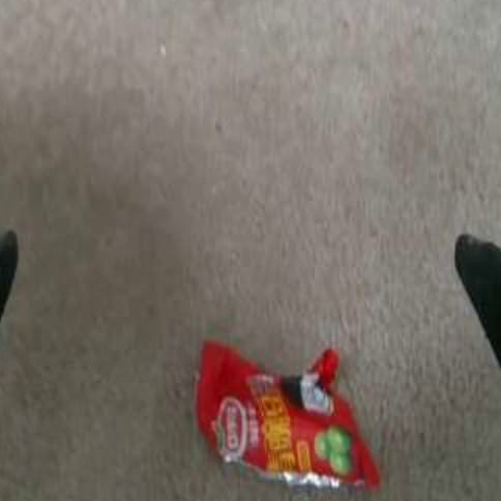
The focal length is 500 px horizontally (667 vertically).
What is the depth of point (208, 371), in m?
0.228
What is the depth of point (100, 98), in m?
0.301
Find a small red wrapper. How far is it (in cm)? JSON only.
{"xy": [283, 433], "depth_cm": 21.3}
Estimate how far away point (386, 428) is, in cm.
22.0
